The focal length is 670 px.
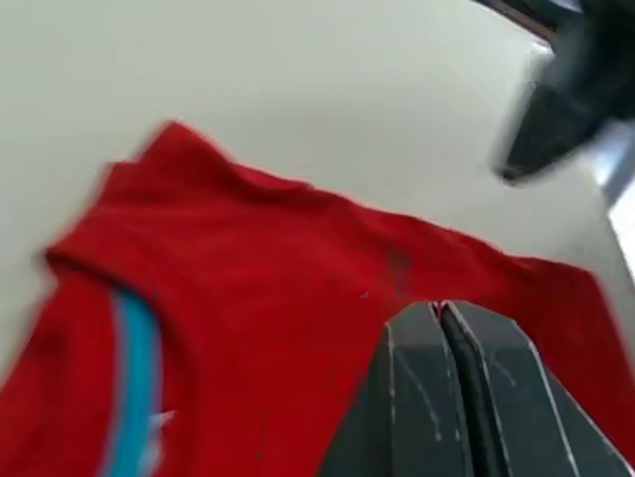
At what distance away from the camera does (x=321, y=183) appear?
32.5 centimetres

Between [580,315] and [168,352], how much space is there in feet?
0.589

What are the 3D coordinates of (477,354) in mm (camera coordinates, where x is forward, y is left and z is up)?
(74, -18, -13)

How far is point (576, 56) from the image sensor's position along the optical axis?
9.22 inches

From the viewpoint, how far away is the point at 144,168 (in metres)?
0.288

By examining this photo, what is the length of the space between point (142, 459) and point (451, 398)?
0.453ft

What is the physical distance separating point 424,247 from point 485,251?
0.030 meters

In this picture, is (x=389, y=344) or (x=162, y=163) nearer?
(x=389, y=344)

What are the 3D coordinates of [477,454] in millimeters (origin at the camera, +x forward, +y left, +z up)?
(63, -15, -21)

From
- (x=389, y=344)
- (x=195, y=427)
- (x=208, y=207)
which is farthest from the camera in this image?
(x=208, y=207)

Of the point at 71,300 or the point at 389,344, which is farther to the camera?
the point at 71,300

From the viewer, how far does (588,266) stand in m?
0.327

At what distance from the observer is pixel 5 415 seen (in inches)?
7.39

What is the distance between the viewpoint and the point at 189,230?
0.871 feet

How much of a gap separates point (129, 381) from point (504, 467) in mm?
161

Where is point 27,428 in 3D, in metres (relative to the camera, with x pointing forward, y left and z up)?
(0.186, 0.079, -0.052)

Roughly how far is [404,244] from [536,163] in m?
0.085

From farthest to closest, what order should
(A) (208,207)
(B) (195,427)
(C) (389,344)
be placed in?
(A) (208,207), (B) (195,427), (C) (389,344)

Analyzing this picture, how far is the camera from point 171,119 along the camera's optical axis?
1.106ft

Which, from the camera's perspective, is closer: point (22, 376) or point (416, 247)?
point (22, 376)

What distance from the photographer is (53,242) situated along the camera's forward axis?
0.237 metres

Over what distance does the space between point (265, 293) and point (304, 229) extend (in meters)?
0.048

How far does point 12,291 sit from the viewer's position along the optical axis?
224 mm
